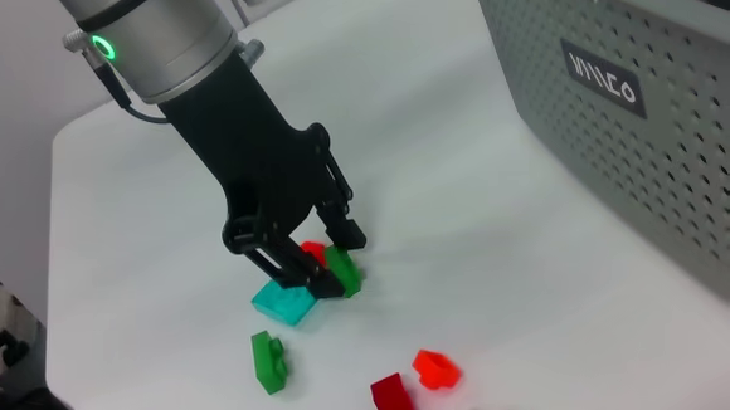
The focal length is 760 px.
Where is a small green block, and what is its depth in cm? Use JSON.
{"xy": [267, 349], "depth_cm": 40.3}
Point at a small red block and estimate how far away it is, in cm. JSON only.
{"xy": [437, 372], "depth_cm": 35.0}
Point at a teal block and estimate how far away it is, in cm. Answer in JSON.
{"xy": [290, 304], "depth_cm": 42.9}
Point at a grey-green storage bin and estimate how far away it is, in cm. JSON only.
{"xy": [613, 53], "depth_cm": 29.6}
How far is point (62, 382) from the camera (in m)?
0.482
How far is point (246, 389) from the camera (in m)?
0.409
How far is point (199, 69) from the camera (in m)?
0.327
